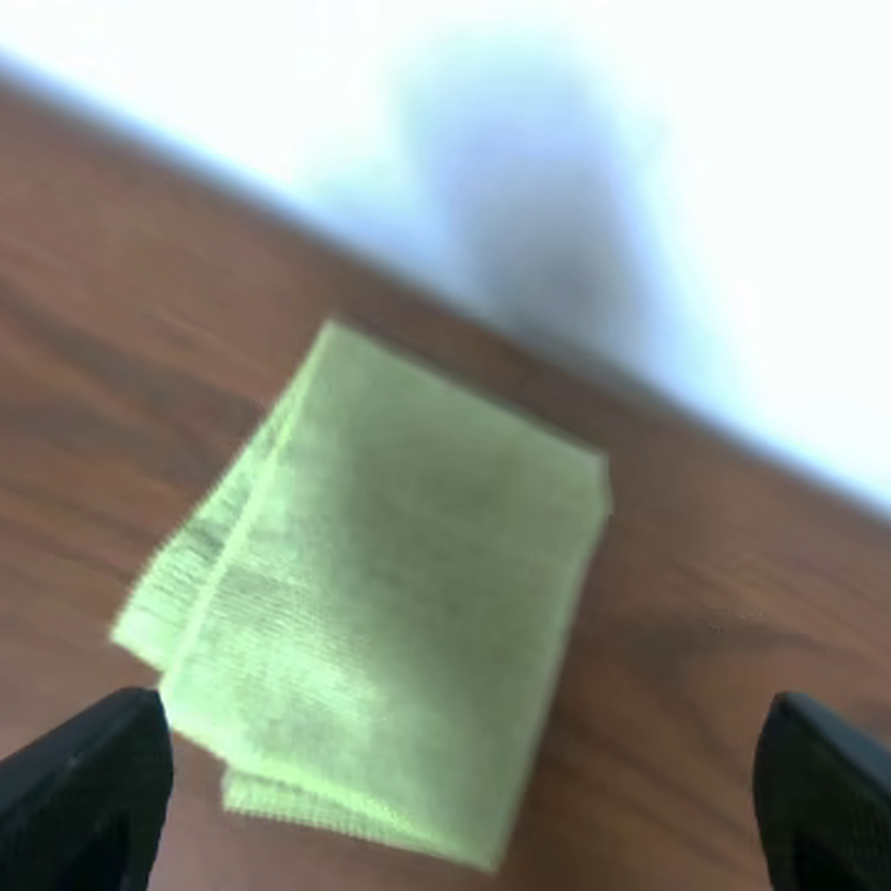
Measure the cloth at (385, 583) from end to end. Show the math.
Actual size ~ 17.9 cm
Edge pixels: (270, 815), (477, 398)
Apparent size = sqrt((477 - 270)**2 + (815 - 398)**2) = 466 px
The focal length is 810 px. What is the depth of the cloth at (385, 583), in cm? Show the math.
Depth = focal length * actual size / apparent size = 810 * 17.9 / 466 = 31.1 cm
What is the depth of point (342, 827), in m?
0.277
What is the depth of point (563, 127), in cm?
28.1
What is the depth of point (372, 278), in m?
0.357
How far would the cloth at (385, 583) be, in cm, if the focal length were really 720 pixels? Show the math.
Depth = focal length * actual size / apparent size = 720 * 17.9 / 466 = 27.7 cm
